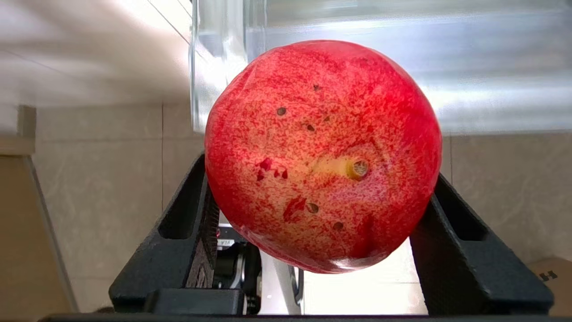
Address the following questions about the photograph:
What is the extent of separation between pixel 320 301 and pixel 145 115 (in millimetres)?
1093

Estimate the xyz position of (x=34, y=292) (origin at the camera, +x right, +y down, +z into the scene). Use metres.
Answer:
(-1.042, 0.542, 1.188)

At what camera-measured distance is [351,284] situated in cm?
116.5

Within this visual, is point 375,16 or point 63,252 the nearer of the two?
point 375,16

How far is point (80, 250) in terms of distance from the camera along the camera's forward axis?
1312mm

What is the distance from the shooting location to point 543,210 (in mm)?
1111

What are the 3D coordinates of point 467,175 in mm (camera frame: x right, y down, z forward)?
(715, 55, 1143)

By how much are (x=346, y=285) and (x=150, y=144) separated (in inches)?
40.47

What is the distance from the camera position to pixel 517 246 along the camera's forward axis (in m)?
1.114

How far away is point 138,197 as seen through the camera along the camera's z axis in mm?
1284

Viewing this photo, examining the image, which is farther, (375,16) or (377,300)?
(377,300)

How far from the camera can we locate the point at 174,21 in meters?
0.560

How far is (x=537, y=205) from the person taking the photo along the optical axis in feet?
3.654

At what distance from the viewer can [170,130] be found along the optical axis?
1.266 m

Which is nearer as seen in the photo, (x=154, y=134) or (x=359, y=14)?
(x=359, y=14)

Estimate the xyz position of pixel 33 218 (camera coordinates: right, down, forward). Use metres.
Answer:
(-1.108, 0.248, 1.254)

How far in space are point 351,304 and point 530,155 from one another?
3.000 feet

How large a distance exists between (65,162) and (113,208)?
1.037ft

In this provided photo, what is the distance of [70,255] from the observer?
1.318m

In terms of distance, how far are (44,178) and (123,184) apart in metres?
0.398

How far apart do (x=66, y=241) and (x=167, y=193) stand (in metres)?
0.546
